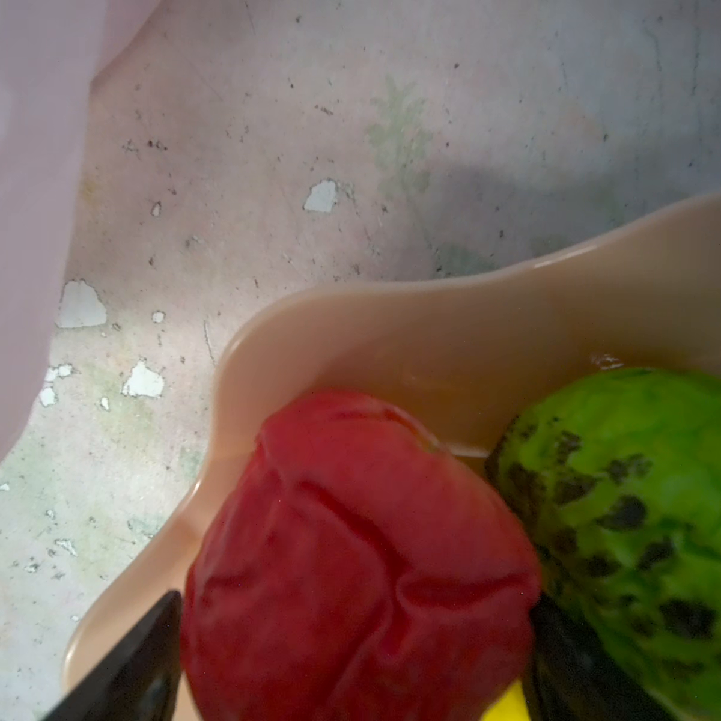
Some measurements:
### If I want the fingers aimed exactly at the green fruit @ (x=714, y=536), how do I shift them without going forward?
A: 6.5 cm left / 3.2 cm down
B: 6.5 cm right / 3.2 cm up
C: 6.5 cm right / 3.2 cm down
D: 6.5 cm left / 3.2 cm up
B: 6.5 cm right / 3.2 cm up

